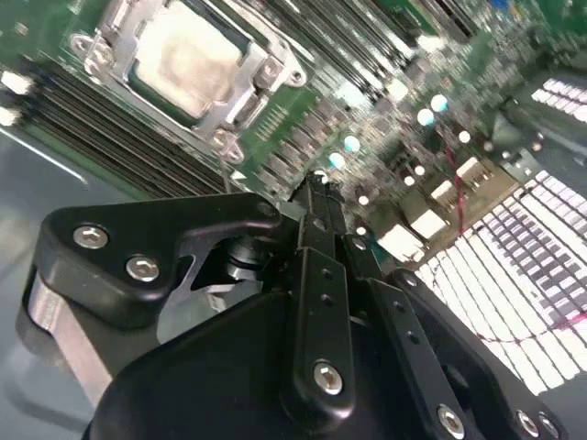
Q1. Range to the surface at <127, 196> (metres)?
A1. Roughly 0.223 metres

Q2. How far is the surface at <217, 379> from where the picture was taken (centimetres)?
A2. Roughly 6.1 centimetres

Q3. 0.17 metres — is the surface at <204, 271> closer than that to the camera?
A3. Yes

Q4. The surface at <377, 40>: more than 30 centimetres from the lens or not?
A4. No

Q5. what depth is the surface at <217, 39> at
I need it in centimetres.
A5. Roughly 17.2 centimetres

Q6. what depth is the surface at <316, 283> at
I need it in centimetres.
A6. Roughly 8.5 centimetres

